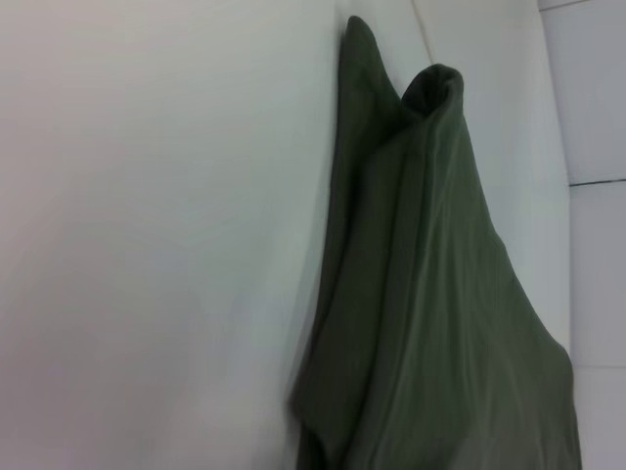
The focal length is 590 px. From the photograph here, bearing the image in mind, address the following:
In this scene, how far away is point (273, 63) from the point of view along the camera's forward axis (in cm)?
19.4

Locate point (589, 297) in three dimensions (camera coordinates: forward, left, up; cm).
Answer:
(104.4, -49.0, -10.1)

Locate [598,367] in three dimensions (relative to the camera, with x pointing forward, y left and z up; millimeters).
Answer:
(967, -468, -207)

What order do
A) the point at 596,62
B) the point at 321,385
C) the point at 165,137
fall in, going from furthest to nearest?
1. the point at 596,62
2. the point at 321,385
3. the point at 165,137

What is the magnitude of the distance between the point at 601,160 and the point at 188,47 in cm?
113.1

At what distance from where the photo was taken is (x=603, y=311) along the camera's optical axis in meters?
1.02

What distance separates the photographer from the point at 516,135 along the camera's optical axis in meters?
0.64

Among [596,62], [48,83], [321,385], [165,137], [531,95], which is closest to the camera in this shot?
[48,83]

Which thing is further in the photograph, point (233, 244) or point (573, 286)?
point (573, 286)

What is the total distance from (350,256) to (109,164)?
0.364ft

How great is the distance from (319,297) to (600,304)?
964 millimetres

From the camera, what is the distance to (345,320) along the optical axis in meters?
0.21

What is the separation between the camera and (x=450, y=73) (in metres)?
0.26

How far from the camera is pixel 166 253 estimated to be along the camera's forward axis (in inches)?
5.62

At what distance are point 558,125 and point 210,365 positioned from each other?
3.427 feet

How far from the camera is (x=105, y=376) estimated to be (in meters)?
0.12

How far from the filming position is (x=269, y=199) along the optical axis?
18.5 cm

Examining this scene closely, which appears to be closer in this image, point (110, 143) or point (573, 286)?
point (110, 143)

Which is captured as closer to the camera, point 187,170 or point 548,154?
point 187,170

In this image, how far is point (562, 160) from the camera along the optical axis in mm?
1094

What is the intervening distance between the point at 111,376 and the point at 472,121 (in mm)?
385

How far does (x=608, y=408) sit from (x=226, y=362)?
93.0cm

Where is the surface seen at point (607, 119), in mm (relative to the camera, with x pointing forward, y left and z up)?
(1053, -527, 208)
